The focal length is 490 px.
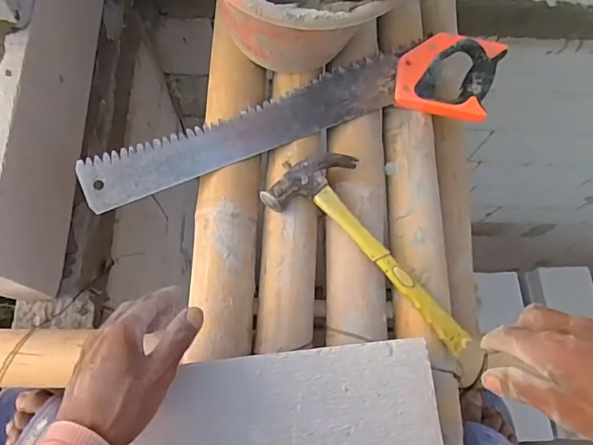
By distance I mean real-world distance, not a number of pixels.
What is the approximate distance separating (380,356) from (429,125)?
32.3 cm

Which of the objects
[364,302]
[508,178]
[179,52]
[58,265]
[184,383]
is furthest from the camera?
[508,178]

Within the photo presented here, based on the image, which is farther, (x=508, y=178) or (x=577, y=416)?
(x=508, y=178)

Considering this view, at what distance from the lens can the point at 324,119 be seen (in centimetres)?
61.0

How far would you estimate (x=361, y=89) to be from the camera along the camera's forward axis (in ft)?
2.055

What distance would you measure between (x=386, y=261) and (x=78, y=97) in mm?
528

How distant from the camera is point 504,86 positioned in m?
1.224

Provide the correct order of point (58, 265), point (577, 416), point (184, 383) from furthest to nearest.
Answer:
point (58, 265) → point (184, 383) → point (577, 416)

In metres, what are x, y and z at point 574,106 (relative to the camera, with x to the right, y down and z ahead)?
(0.703, -0.293, 1.264)

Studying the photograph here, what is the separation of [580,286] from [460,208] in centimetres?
125.9

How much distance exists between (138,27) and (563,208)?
5.575 feet

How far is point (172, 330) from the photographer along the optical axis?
1.310 feet

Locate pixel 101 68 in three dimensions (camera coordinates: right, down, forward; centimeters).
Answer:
(-32.4, -25.6, 80.7)

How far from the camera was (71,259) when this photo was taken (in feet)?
2.311

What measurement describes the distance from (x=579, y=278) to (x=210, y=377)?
167.4 cm

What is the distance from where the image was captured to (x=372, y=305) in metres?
0.556

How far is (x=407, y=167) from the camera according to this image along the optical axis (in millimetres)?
617

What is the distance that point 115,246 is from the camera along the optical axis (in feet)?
2.850

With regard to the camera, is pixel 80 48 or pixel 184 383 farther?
pixel 80 48

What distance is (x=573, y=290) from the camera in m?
1.737

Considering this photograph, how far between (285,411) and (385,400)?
0.091 metres

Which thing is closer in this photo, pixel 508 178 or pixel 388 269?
pixel 388 269

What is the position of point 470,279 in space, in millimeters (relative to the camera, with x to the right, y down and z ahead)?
(250, 82, 712)
